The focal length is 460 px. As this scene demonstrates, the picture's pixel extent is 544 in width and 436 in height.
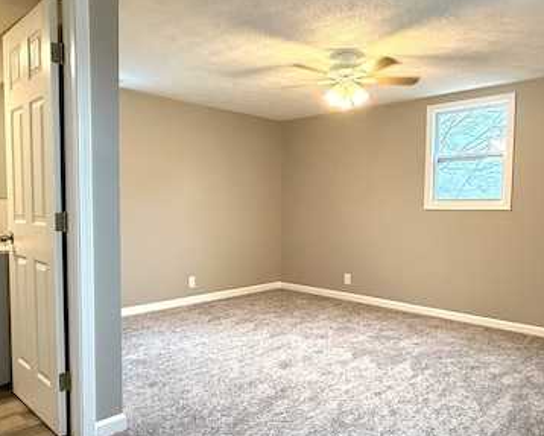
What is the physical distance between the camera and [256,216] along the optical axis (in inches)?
248

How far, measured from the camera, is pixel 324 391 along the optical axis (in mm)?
2971

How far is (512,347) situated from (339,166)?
2.93 meters

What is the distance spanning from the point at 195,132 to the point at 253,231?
5.11ft

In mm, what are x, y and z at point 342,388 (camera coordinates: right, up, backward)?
(480, -1154, -3021)

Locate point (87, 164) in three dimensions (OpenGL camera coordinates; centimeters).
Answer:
(-90, 25, -226)

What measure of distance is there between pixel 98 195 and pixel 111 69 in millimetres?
641

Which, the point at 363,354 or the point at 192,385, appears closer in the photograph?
the point at 192,385

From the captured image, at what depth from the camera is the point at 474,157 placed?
4.69 m

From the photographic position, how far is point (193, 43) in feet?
11.3

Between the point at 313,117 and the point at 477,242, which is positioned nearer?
the point at 477,242

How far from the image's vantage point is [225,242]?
5935mm

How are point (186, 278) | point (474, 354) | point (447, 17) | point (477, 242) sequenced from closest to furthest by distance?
point (447, 17)
point (474, 354)
point (477, 242)
point (186, 278)

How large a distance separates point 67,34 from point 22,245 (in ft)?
4.01

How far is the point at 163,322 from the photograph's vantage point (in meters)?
4.67

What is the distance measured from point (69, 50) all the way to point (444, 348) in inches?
138

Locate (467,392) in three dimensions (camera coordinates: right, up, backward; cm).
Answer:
(130, -116, -294)

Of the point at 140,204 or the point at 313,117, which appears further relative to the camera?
the point at 313,117

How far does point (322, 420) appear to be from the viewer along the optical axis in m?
2.57

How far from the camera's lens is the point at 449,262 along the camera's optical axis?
4.86 m

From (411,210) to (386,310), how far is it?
1.20 metres

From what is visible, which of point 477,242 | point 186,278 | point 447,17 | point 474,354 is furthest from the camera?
point 186,278

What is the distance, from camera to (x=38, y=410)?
2.57m
